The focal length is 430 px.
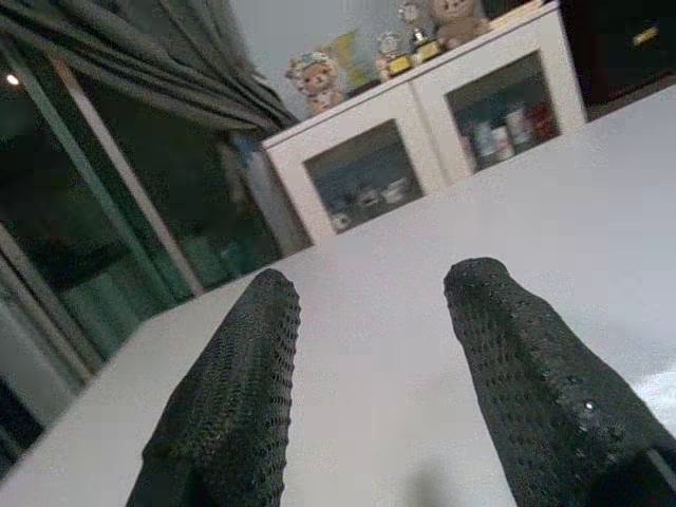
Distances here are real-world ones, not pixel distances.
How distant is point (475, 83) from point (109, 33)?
35.77 inches

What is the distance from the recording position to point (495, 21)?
97.8cm

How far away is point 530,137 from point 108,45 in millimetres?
1091

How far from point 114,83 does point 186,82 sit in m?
0.18

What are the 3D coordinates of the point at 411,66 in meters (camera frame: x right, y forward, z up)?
(0.184, 1.153, 0.506)

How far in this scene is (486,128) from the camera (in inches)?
40.38

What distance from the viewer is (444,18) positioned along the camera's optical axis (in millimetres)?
1146

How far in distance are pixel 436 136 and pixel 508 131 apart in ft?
0.66

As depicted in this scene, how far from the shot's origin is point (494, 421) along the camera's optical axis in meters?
0.08

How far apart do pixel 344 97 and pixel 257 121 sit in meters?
0.26

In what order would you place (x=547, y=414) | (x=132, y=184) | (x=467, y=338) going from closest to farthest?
(x=547, y=414)
(x=467, y=338)
(x=132, y=184)

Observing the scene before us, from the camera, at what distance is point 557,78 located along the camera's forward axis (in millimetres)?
953

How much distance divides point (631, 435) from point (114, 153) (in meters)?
1.44

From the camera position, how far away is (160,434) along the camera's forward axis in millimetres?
61

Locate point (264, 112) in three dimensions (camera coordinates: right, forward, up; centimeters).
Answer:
(-22.3, 121.2, 40.0)

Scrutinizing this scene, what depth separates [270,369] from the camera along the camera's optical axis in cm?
7.0

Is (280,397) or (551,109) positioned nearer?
(280,397)

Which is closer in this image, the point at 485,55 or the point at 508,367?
the point at 508,367

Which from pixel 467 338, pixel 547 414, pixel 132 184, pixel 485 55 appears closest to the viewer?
pixel 547 414

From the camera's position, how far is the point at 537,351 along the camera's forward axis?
66mm

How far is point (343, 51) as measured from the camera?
1.15m

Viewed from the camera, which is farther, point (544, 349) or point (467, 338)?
point (467, 338)

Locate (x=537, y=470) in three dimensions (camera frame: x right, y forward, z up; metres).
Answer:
(0.030, 0.066, -0.034)
